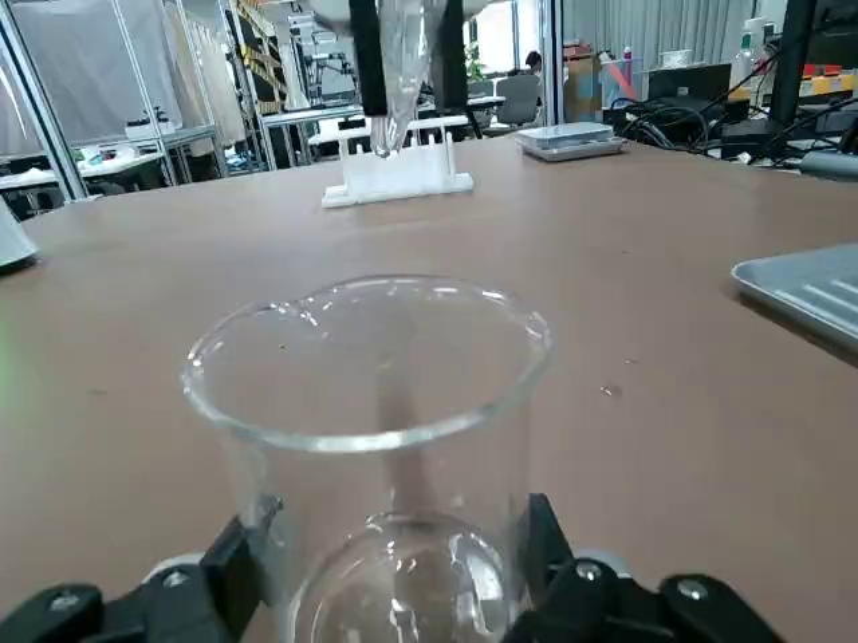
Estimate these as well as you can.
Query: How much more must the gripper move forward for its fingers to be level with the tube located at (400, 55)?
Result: 64 millimeters.
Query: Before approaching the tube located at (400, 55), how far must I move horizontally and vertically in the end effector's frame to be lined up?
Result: 4 millimeters to the left; 153 millimeters up.
